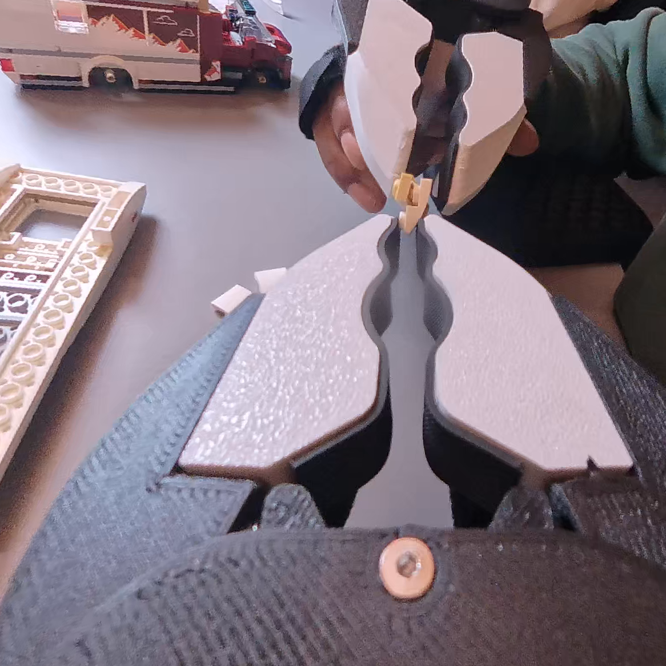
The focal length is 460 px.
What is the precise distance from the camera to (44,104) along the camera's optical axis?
11.88 inches

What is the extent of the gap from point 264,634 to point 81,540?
2.8 cm

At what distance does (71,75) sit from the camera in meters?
0.307

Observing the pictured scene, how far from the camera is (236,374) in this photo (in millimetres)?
83

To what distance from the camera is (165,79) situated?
32.5 cm

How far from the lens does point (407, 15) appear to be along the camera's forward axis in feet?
0.516

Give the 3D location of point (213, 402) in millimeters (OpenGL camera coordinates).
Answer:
(-17, -10, -80)

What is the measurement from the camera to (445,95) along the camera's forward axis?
191 millimetres

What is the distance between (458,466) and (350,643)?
31 millimetres

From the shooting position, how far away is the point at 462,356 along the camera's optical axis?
81mm

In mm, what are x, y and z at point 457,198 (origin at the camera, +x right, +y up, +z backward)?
(41, 44, -138)

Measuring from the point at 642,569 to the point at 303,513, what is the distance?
0.129 feet

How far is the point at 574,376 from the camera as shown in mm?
74

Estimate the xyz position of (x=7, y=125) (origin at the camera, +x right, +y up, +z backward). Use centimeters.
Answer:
(-18.4, 12.4, -28.5)

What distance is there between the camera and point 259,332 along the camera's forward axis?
0.298 feet
